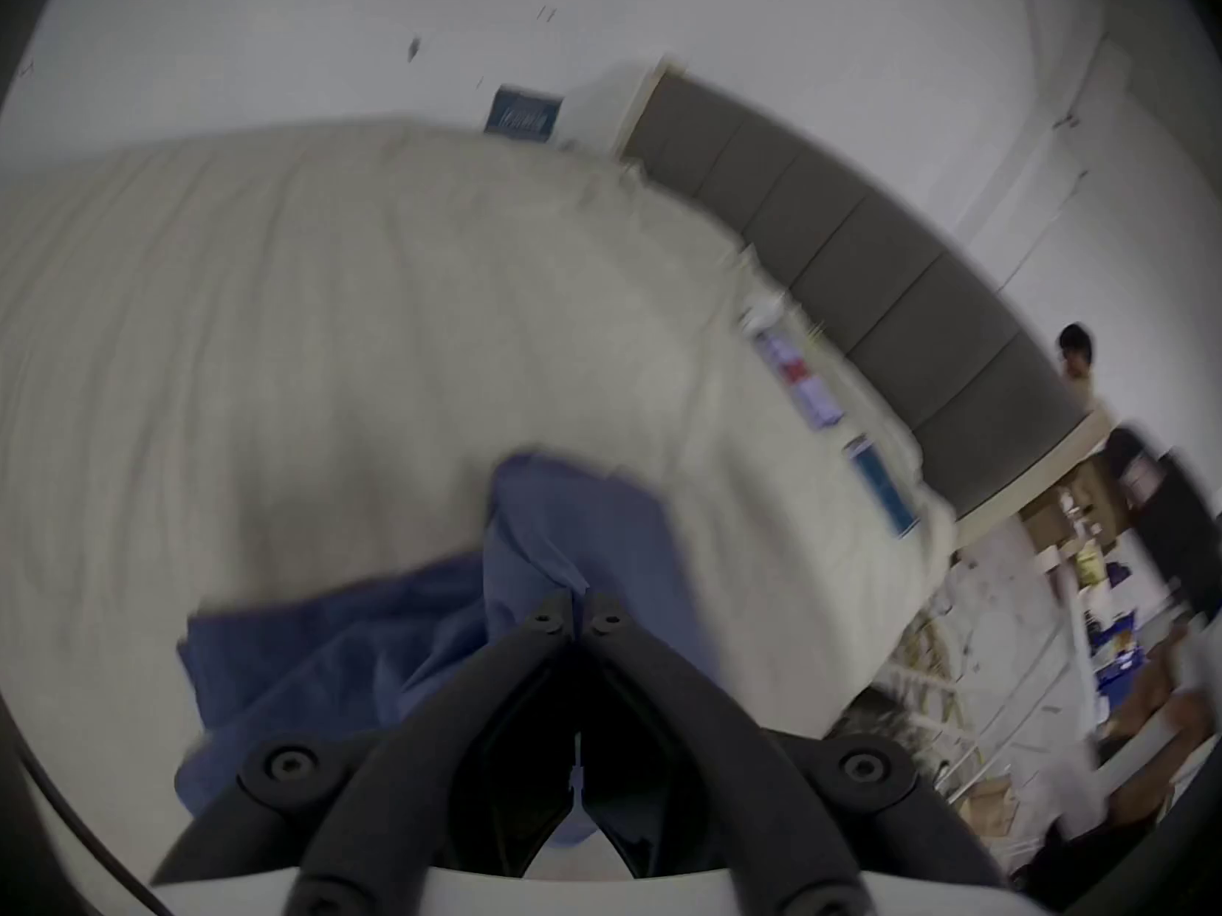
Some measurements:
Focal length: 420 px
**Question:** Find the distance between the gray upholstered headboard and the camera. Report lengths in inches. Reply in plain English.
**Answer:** The gray upholstered headboard sits 24.5 in from the camera.

